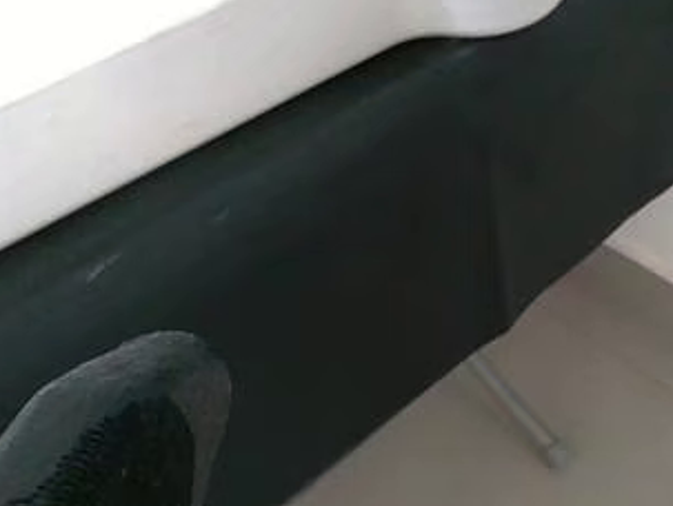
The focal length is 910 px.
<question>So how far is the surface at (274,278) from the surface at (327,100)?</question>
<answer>A string stretched from the surface at (274,278) to the surface at (327,100) would measure 1.9 inches.</answer>
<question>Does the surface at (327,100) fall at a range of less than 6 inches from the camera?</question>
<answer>no</answer>
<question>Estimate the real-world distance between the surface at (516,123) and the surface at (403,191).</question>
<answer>Straight-line distance, the surface at (516,123) to the surface at (403,191): 1.7 inches.</answer>
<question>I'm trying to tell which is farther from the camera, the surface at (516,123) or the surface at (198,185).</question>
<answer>Between the surface at (516,123) and the surface at (198,185), the greater distance from the camera belongs to the surface at (516,123).</answer>
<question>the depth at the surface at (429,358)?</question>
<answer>Along the camera's viewing axis, the surface at (429,358) is 11.6 inches out.</answer>
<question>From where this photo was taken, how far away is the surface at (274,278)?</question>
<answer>From the viewpoint of this photo, the surface at (274,278) is 9.7 inches away.</answer>
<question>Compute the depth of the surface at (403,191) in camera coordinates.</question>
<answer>The z-distance from the camera to the surface at (403,191) is 10.1 inches.</answer>
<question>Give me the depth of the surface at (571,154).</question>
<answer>The distance from the camera to the surface at (571,154) comes out to 11.5 inches.</answer>
